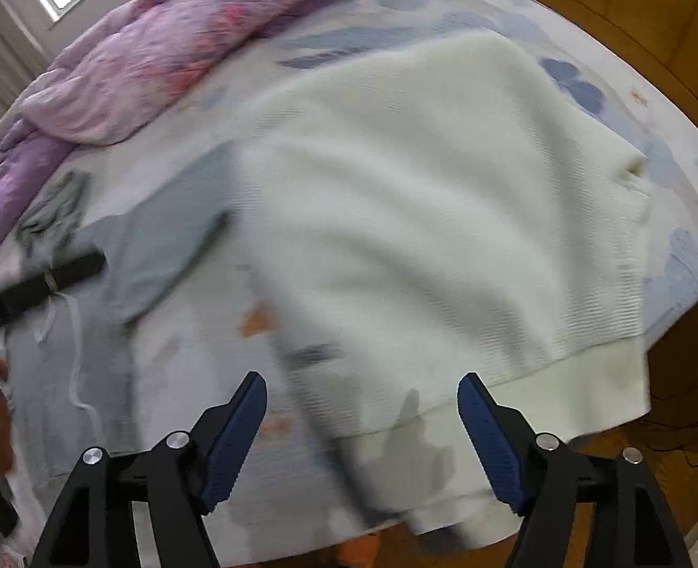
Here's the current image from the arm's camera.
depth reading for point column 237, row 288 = 26.0 centimetres
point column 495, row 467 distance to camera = 6.9 centimetres
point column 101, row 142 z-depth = 41.4 centimetres
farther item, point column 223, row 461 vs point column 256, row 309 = point column 256, row 309
